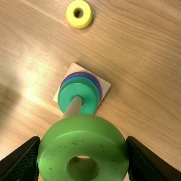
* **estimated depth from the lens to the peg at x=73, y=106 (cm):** 15.7
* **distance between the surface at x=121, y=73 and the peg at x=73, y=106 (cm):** 16.6
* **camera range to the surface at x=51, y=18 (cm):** 27.7
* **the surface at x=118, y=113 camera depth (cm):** 30.7
